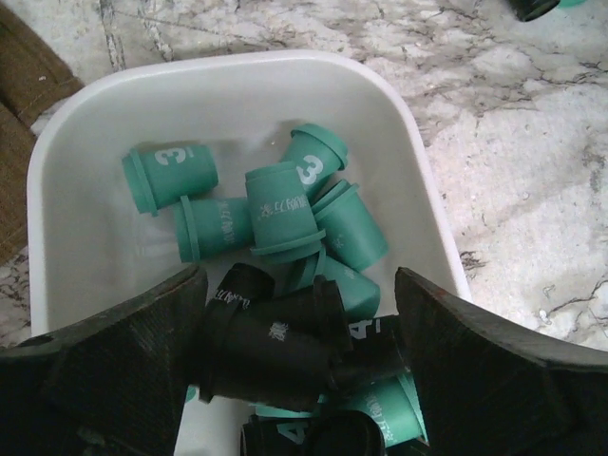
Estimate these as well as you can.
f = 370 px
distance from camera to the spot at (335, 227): 185 mm
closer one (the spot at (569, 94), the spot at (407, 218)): the spot at (407, 218)
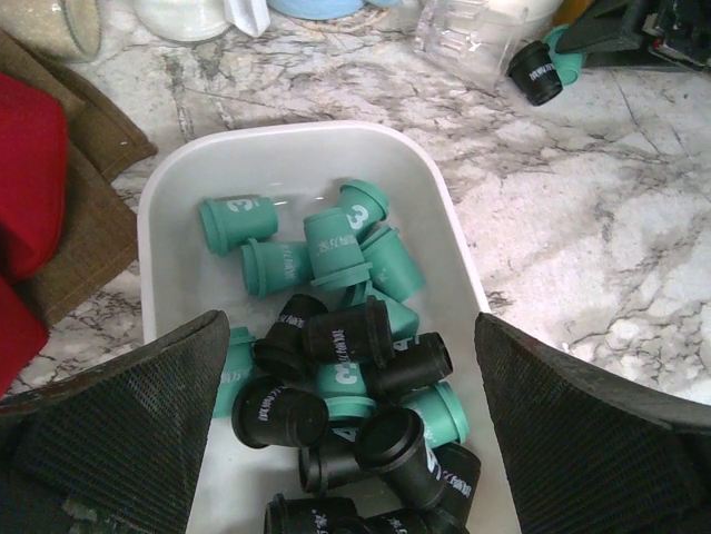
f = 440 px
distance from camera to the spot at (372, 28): 376 mm
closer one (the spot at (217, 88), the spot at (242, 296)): the spot at (242, 296)
